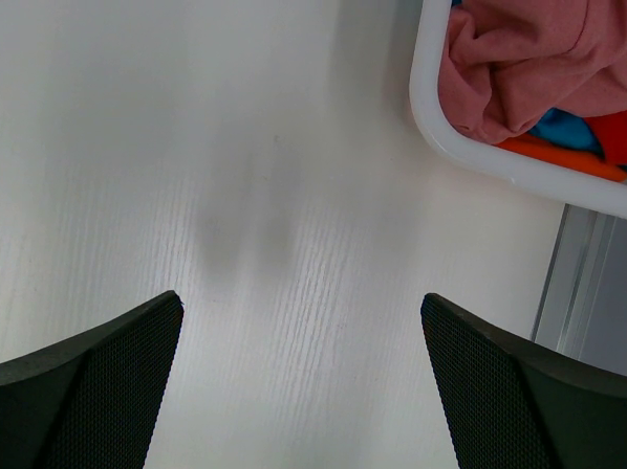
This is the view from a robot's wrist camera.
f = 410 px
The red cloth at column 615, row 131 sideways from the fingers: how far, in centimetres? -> right: 18.1
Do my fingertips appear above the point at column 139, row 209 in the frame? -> No
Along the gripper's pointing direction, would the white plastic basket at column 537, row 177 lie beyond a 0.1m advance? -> No
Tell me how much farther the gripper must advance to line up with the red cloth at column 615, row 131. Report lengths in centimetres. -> 12.3
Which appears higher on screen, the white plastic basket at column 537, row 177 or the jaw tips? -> The white plastic basket at column 537, row 177
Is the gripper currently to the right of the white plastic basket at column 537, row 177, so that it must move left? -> No
